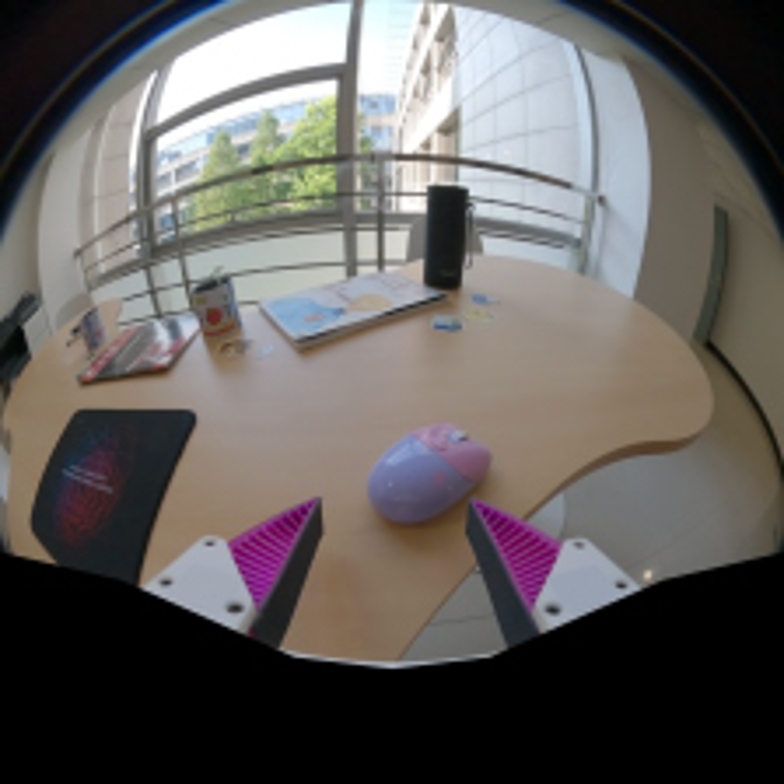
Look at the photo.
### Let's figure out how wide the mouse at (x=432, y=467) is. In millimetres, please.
58

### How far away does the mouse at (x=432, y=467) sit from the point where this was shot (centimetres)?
20.2

